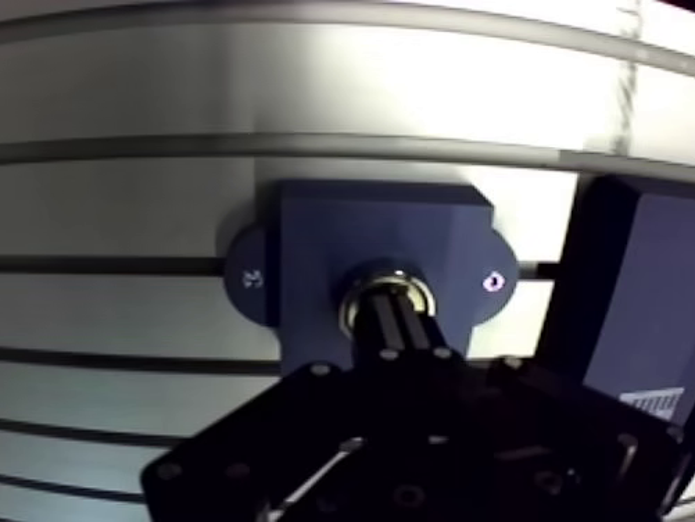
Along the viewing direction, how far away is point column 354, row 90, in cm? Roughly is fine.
18cm
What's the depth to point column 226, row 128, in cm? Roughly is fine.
19cm
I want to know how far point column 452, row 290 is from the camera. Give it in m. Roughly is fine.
0.20m
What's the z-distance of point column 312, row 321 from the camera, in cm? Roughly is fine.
19cm
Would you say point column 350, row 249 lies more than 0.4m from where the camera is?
no
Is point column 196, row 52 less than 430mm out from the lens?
yes
